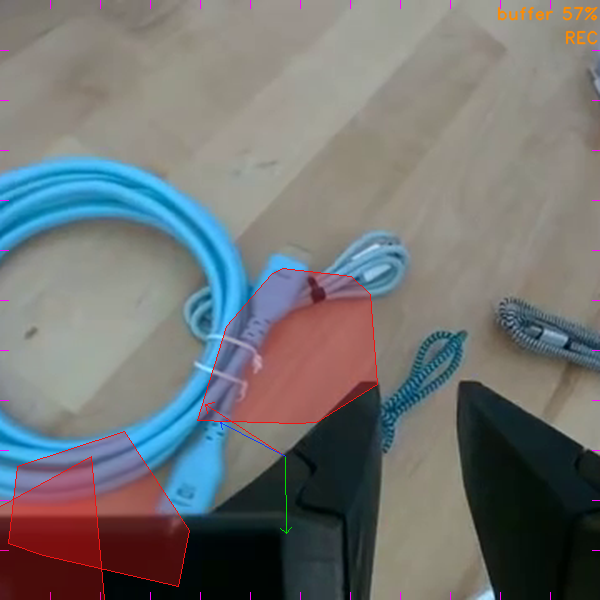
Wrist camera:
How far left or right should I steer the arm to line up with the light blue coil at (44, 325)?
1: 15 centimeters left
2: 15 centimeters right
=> 1
